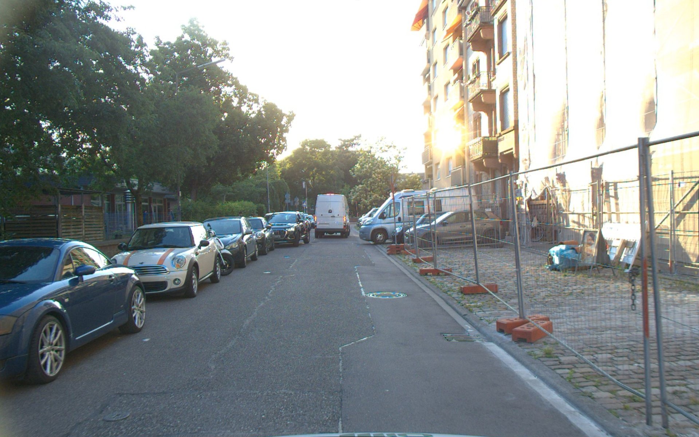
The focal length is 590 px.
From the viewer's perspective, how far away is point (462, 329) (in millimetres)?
8214

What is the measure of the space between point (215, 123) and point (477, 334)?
23.4m

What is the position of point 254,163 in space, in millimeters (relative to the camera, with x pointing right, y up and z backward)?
(-6858, 3315, -39891)

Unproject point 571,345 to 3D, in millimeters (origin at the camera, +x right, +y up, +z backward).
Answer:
(2191, -1261, -5962)

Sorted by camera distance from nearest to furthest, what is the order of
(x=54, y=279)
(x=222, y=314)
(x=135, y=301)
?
1. (x=54, y=279)
2. (x=135, y=301)
3. (x=222, y=314)

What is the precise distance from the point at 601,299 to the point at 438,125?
40696 millimetres

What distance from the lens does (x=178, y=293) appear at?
11110 millimetres

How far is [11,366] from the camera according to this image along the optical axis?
5130mm

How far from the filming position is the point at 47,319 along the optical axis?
5.61m

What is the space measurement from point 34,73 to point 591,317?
33.9 ft

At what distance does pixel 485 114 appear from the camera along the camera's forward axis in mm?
34385

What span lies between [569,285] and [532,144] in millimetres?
11625

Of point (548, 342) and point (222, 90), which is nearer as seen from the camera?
point (548, 342)

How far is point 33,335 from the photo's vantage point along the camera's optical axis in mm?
5395

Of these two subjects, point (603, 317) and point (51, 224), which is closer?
point (603, 317)

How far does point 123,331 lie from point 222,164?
28.7m

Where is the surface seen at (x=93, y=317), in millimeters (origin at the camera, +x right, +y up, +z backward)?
(-2897, -1085, -6507)

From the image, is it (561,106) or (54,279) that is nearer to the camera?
(54,279)

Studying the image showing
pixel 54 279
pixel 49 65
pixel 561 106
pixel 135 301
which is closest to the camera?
pixel 54 279

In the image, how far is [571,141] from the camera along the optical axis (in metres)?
18.3

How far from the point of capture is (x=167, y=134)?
2317 centimetres

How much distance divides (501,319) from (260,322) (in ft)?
11.4

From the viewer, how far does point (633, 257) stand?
13.1 m
